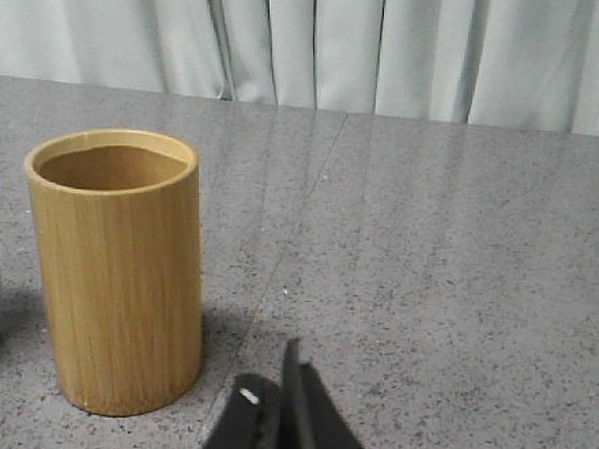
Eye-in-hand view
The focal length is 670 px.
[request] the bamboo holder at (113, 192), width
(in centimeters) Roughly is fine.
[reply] 8 cm
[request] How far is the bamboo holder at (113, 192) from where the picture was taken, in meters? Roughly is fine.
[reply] 0.29 m
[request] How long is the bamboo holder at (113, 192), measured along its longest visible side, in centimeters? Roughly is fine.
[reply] 15 cm
